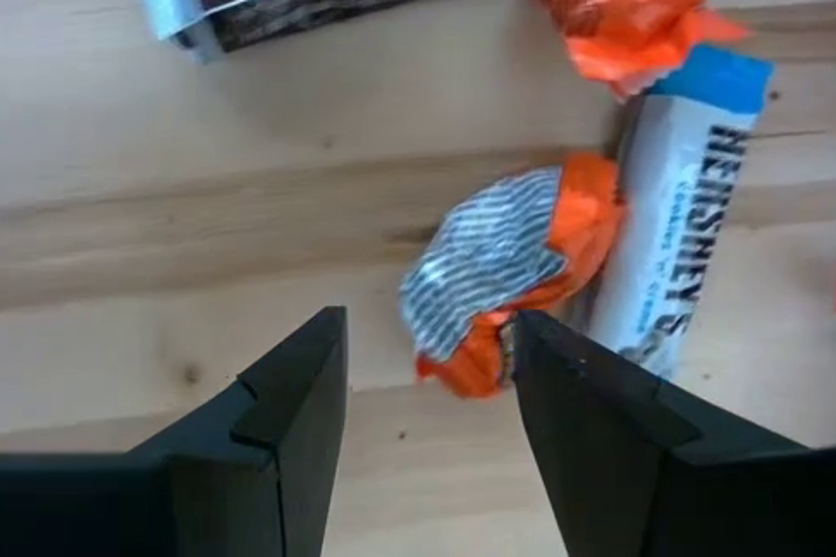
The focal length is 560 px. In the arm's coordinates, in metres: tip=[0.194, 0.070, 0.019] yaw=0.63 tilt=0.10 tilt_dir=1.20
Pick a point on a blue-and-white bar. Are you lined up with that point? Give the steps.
Blue-and-white bar: pixel (682, 214)
Spot straight below the gripper: (436, 316)
Gap right in the image ≈ 0.057 m
Gap up in the image ≈ 0.019 m
Image right, in the arm's axes = (cos(yaw), sin(yaw)) = (cos(0.63), sin(0.63)) = (0.808, 0.589)
Image up, in the arm's axes = (-sin(yaw), cos(yaw)) = (-0.589, 0.808)
Move = gap right × image right + gap up × image up = 0.057 × (0.808, 0.589) + 0.019 × (-0.589, 0.808) = (0.035, 0.049) m
New position = tip + move = (0.194, 0.070) + (0.035, 0.049) = (0.229, 0.119) m
Length of the move = √(0.035² + 0.049²) = 0.060 m
Lined up (within 0.02 m)? 0.060 ≥ 0.02, so no
